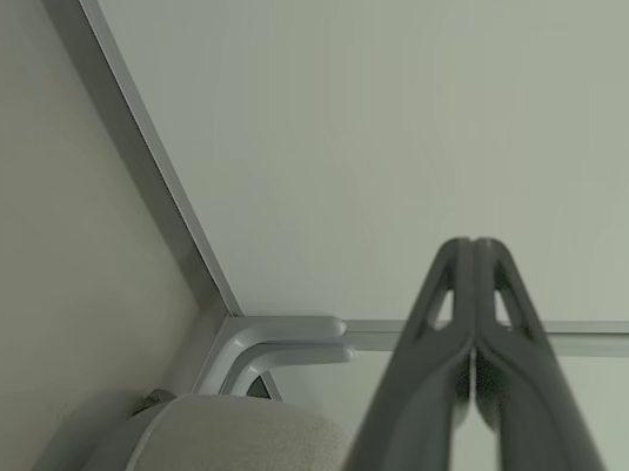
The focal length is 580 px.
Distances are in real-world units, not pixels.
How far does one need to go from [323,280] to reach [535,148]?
35.5 cm

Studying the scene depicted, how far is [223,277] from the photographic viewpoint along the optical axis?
0.885 m

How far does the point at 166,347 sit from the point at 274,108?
42.8 cm

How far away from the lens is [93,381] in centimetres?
78.2

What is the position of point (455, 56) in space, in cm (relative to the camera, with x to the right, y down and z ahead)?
(15.0, -19.3, 60.7)

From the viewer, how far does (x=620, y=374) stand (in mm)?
804

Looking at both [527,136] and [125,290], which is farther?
[125,290]

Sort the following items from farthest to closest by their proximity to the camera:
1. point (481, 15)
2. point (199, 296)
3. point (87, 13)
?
point (199, 296)
point (87, 13)
point (481, 15)

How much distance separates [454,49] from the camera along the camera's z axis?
23.74 inches

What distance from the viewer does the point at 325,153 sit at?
2.360 feet

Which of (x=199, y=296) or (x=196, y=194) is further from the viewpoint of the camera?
(x=199, y=296)

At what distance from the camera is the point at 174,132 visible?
0.758 m

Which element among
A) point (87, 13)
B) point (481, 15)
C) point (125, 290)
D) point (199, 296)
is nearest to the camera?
point (481, 15)

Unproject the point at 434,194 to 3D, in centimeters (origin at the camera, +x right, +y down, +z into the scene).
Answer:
(15.0, -5.3, 71.2)

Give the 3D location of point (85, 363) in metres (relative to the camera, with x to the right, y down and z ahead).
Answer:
(-0.275, 0.159, 0.775)

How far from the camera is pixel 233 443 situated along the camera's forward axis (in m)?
0.705

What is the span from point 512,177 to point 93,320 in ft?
1.812

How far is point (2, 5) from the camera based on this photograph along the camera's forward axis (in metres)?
0.711

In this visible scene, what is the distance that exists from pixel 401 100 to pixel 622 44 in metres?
0.246

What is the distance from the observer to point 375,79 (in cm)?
64.8

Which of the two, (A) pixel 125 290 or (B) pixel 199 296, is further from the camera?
(B) pixel 199 296

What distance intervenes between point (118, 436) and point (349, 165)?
44.2cm

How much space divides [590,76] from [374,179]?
0.283 meters
